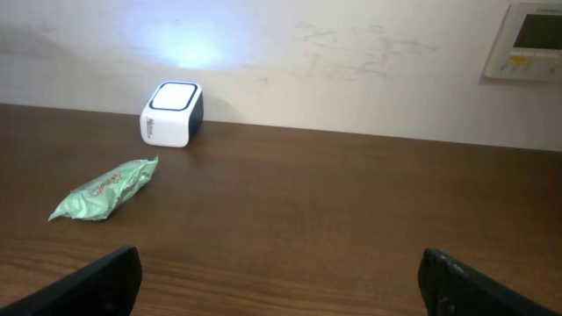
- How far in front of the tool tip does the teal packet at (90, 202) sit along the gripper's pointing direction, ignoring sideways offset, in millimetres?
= 200
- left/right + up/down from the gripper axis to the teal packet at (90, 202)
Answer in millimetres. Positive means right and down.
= -216, 111
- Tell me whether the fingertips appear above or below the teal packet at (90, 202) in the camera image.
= below
